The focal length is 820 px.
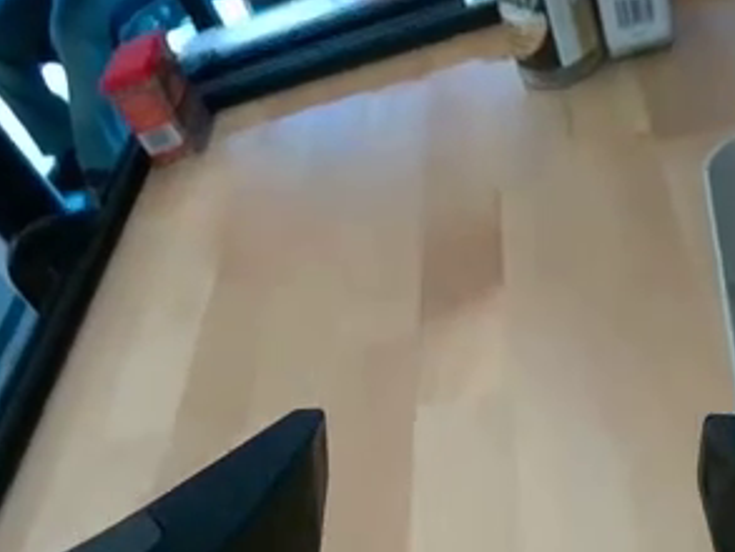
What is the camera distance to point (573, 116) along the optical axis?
50.4 cm

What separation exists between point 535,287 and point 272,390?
148 millimetres

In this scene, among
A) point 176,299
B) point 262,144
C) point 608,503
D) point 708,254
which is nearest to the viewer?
point 608,503

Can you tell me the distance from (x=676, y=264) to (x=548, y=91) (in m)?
0.190

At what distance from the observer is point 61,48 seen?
7.950 feet

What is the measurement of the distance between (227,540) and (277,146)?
0.562 meters

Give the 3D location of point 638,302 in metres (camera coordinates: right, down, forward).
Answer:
(0.129, 0.013, 0.377)

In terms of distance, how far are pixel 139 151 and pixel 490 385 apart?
413 mm

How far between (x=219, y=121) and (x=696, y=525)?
20.21 inches

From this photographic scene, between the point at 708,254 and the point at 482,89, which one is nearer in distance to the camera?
the point at 708,254

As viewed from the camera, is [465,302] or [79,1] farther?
[79,1]

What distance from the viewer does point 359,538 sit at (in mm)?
345

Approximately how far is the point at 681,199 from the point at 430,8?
32.1cm

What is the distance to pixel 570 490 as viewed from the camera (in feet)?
1.055

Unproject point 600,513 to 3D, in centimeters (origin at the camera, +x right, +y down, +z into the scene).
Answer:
(9.2, 9.3, 30.9)

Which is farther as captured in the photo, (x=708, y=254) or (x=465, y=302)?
(x=465, y=302)

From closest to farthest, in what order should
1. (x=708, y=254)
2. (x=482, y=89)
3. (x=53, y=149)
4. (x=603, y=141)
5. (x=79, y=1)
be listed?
(x=708, y=254) < (x=603, y=141) < (x=482, y=89) < (x=79, y=1) < (x=53, y=149)

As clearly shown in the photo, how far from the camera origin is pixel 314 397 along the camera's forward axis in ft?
1.361

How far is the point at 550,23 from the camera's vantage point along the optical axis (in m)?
0.500

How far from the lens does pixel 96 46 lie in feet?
7.958

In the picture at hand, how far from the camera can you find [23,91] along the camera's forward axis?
2.551 metres

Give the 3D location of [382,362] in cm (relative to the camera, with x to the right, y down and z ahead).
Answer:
(0.8, 4.4, 41.4)

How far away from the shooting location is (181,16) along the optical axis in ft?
8.187
